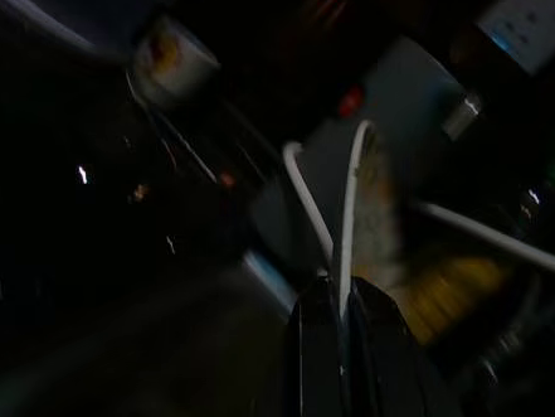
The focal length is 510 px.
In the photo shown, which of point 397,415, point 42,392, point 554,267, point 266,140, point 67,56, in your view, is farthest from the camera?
point 266,140

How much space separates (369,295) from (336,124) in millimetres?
392

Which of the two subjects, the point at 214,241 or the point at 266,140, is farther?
the point at 266,140

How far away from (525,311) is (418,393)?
18.09 inches

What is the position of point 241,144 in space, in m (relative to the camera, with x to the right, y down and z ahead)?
(-0.042, -0.075, 0.606)

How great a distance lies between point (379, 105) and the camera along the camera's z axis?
1.490ft

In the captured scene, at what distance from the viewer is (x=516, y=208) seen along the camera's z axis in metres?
0.451

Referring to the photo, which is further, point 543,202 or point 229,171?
point 229,171

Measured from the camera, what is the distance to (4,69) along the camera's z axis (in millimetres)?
358

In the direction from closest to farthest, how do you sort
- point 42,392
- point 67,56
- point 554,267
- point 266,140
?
point 42,392 < point 554,267 < point 67,56 < point 266,140

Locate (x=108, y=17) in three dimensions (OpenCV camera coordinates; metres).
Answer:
(-0.175, -0.199, 0.545)

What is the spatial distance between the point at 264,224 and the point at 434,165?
0.542 feet

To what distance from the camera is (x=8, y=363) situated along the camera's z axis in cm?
20.6

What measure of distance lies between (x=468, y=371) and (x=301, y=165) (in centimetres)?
25.2

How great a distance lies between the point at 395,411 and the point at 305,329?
0.074 ft

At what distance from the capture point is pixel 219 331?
46.3 centimetres

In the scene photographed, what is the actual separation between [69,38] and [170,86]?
0.111m

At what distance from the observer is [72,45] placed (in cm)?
47.8

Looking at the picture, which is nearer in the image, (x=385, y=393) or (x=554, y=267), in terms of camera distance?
(x=385, y=393)

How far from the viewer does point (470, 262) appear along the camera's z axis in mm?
471

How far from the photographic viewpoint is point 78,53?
488 millimetres

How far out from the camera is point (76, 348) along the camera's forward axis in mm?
261

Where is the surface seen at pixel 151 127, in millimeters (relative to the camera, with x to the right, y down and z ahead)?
(-119, -76, 496)
